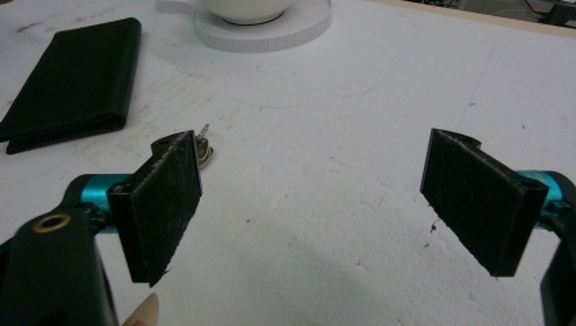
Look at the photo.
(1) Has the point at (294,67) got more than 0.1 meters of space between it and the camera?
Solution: Yes.
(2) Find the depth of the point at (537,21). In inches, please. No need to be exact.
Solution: 64 inches.
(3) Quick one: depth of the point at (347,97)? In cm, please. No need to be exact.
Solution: 25 centimeters.
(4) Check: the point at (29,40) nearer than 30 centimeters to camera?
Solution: No.
